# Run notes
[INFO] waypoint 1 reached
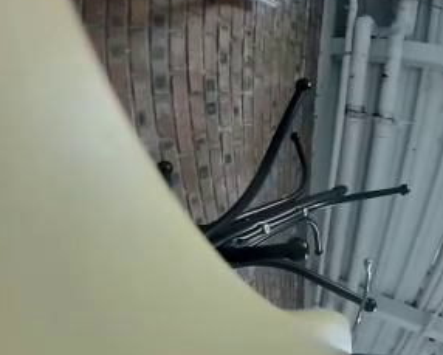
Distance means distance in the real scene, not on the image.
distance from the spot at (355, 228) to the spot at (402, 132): 0.7 m
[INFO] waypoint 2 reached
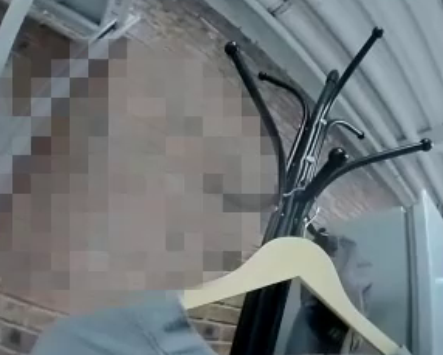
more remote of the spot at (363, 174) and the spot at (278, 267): the spot at (363, 174)
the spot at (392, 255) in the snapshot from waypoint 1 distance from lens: 1.4 m
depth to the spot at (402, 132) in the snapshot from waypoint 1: 1.2 m
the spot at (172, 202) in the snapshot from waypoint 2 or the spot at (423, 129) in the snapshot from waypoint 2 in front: the spot at (172, 202) in the snapshot from waypoint 2
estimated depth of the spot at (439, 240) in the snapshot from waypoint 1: 1.1 m
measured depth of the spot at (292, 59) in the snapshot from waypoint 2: 1.4 m
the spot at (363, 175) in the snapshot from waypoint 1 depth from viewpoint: 1.2 m
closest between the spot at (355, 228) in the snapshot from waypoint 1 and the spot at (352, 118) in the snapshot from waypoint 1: the spot at (352, 118) in the snapshot from waypoint 1
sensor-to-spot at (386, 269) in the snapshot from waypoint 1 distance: 1.5 m
